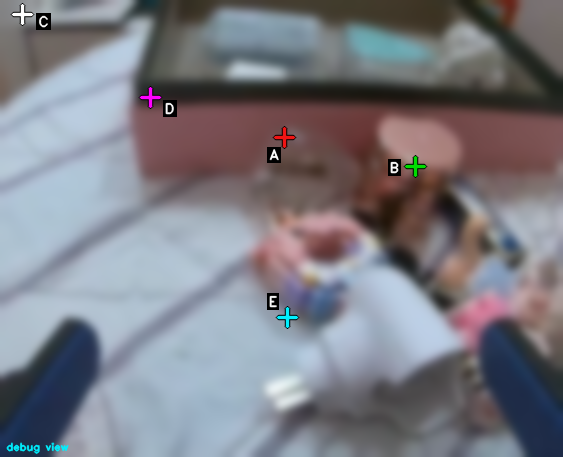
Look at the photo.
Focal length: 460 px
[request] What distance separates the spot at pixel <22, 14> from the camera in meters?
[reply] 1.011 metres
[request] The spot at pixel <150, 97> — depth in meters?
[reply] 0.215 metres
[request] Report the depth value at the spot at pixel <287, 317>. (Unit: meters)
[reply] 0.193 metres
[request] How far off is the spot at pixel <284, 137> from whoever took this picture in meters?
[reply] 0.222 metres
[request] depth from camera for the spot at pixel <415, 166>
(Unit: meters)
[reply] 0.201 metres
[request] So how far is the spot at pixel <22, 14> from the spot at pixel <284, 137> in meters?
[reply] 1.192 metres
